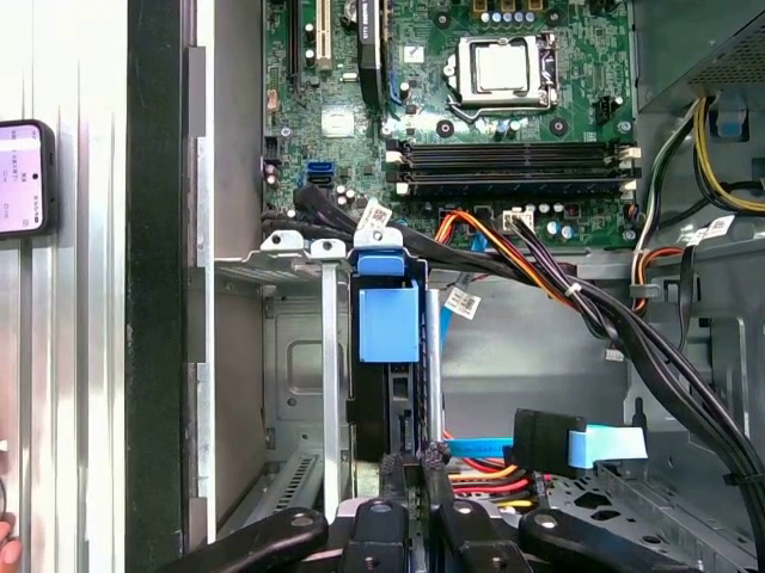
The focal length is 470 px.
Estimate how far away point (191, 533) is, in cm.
15.2
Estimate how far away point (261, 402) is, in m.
0.303
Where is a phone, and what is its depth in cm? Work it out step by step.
Pixel: (28, 142)
Opposite edges: (28, 119), (28, 234)
Apparent size = 234 - 119 = 115 px
True size ≈ 7.8 cm
Depth = focal length * true size / apparent size = 470 * 7.8 / 115 = 31.9 cm
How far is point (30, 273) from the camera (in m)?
0.327
